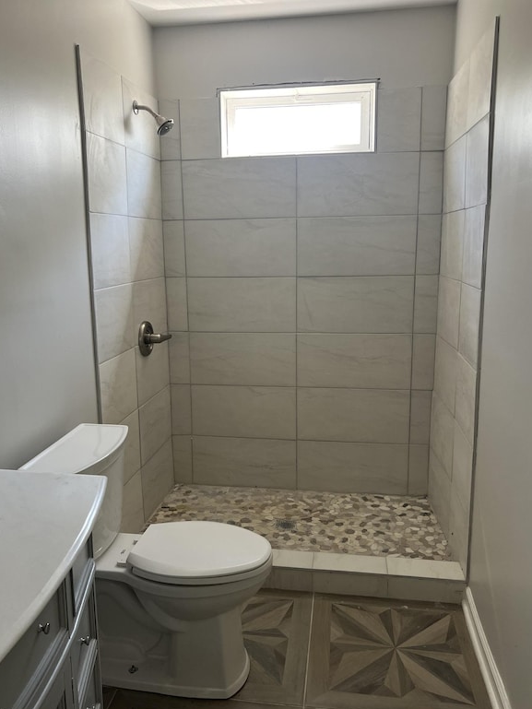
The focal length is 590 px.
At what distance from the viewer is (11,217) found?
1.69 meters

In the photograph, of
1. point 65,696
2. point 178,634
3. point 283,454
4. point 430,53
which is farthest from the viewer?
point 283,454

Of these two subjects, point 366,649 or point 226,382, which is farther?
point 226,382

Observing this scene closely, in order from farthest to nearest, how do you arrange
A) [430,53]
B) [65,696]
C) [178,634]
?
1. [430,53]
2. [178,634]
3. [65,696]

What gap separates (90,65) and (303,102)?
113 cm

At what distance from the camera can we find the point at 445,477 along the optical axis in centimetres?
266

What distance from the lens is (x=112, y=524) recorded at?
1920 mm

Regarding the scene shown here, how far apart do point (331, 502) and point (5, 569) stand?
224cm

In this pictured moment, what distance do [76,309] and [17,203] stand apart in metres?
0.48

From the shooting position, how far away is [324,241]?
2.92 m

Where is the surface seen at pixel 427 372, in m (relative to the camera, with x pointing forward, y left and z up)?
(2.98, -0.80, -0.09)

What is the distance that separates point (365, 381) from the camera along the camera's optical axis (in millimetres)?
3030

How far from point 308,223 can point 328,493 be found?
1403mm

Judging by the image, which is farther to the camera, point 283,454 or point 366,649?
point 283,454

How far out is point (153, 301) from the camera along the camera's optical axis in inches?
113

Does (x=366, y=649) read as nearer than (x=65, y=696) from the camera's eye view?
No

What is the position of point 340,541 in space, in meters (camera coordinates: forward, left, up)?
(2.66, -0.33, -0.83)

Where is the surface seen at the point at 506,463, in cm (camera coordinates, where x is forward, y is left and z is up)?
(178, -72, -32)

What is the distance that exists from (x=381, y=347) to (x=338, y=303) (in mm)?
304

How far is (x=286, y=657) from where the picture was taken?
2.08m

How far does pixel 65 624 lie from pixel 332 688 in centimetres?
115

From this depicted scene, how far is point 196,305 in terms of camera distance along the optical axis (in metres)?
3.07

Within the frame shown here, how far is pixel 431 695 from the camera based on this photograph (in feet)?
6.24
